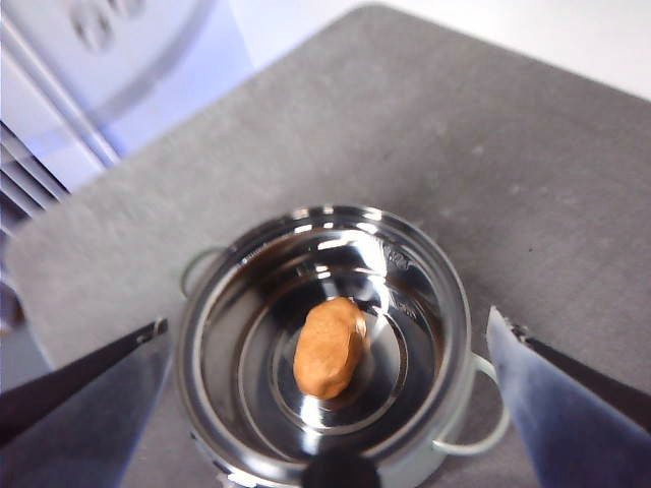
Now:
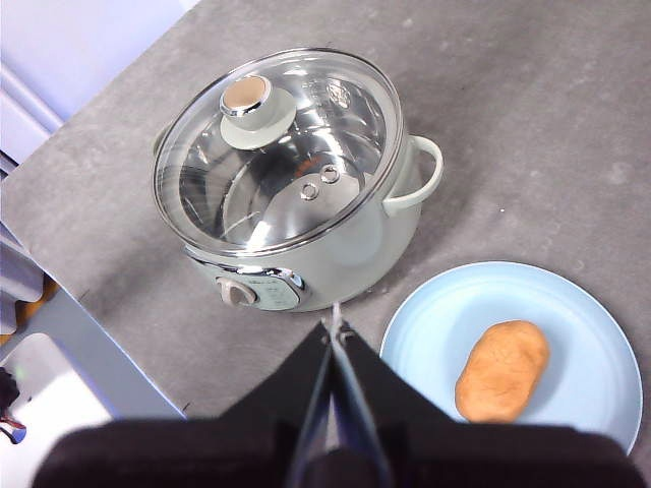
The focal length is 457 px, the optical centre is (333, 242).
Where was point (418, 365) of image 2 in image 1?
out of view
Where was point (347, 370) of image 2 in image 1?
on the gripper
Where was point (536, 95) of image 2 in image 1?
[613, 281]
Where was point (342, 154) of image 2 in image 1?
[385, 311]
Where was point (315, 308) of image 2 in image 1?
out of view
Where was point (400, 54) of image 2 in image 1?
[464, 187]
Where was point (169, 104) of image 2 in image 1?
[209, 181]
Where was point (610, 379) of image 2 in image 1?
out of view
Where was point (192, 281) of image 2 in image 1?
hidden
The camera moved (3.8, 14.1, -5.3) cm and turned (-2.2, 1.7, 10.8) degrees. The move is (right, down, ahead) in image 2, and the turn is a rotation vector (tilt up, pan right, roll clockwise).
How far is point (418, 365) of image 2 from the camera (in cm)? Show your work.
Same point in image 1: out of view, so can't triangulate
Depth ≈ 41.2 cm
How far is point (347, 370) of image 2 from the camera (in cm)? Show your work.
Same point in image 1: it moves with the camera, so can't triangulate
Depth ≈ 10.0 cm
